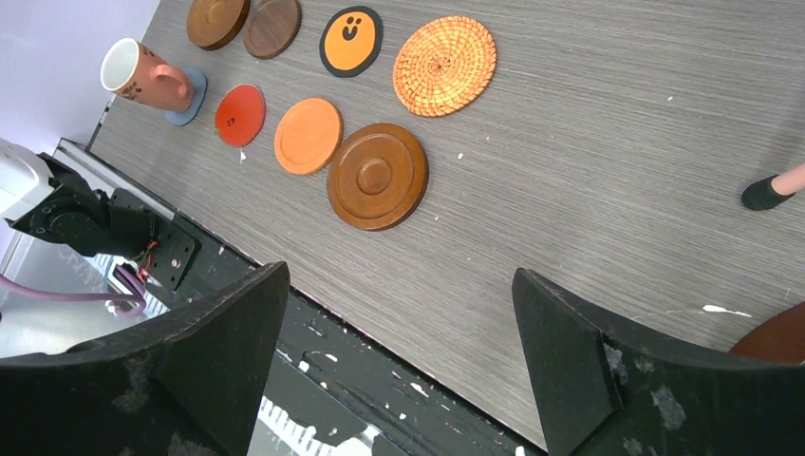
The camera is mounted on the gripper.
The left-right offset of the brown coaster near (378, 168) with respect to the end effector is 1 inch to the left.
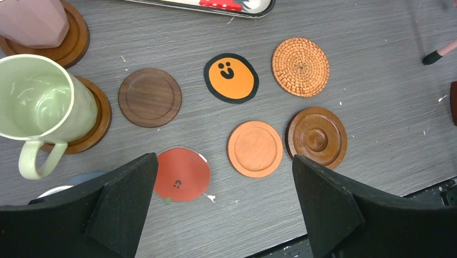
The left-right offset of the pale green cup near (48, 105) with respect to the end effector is 9 inches to the left.
